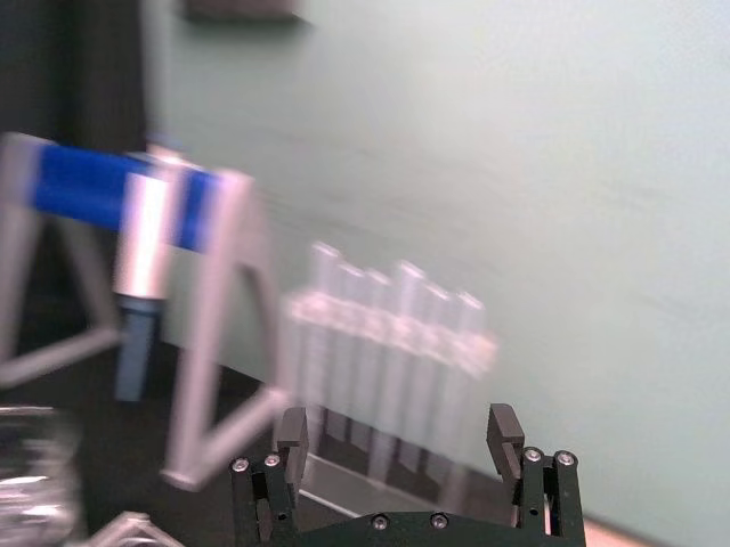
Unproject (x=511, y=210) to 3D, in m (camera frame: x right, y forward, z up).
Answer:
(0.216, 0.658, 0.094)

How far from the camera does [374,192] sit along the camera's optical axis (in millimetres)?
753

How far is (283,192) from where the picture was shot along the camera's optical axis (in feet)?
2.751

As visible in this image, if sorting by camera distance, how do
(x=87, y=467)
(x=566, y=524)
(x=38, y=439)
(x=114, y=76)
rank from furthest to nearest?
(x=114, y=76), (x=87, y=467), (x=38, y=439), (x=566, y=524)

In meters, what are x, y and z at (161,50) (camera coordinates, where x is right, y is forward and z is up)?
(-0.403, 0.885, 0.446)

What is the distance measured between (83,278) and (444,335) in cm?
49.2

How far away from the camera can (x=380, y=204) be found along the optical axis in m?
0.755

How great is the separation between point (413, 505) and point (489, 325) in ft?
1.223

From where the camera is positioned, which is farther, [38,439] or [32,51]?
[32,51]

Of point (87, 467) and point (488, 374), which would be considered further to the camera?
point (488, 374)

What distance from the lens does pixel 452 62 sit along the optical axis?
0.643m

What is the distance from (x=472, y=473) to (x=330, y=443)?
0.488 feet

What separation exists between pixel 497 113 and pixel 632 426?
50.4cm

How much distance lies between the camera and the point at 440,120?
0.673 metres

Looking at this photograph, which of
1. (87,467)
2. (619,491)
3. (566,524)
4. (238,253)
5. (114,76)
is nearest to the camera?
(566,524)

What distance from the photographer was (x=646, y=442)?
2.173ft

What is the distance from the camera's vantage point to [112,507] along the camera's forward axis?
0.386 meters

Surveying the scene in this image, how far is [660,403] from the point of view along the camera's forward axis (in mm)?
638

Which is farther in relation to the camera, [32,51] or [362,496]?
[32,51]

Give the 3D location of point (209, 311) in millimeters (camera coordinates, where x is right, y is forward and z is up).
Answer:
(-128, 373, -31)

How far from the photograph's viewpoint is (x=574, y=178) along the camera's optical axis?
0.609 m

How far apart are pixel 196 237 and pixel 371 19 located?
484mm

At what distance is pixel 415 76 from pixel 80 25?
600mm
